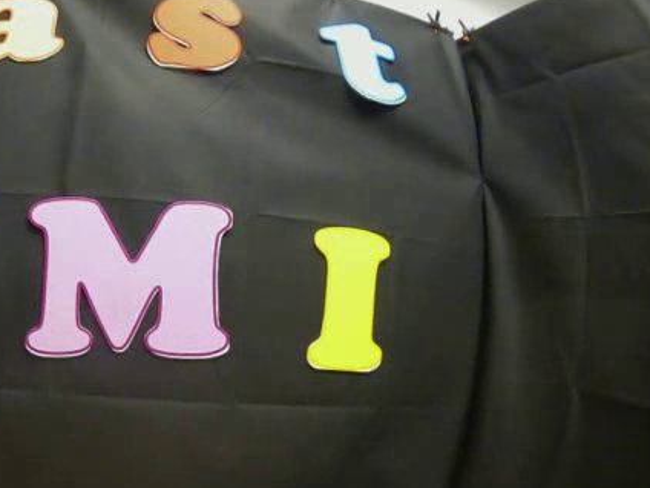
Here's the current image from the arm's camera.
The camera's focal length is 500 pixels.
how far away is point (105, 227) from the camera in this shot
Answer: 812 mm
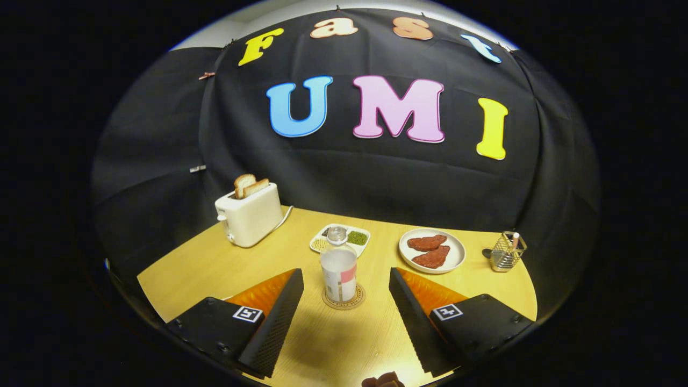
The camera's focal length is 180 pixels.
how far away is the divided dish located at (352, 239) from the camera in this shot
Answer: 497 mm
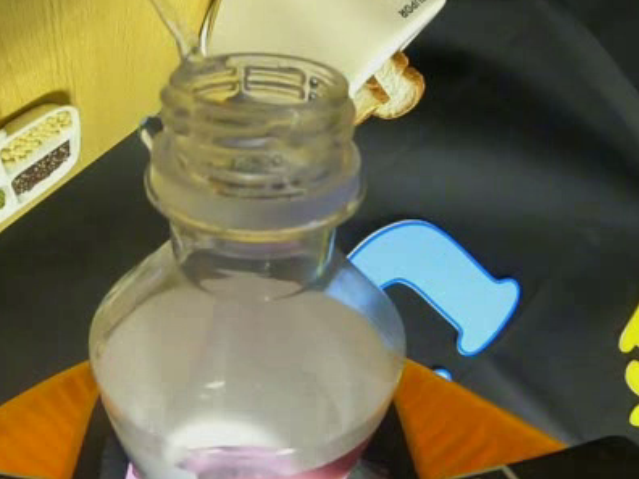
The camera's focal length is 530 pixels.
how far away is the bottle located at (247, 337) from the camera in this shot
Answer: 94 mm
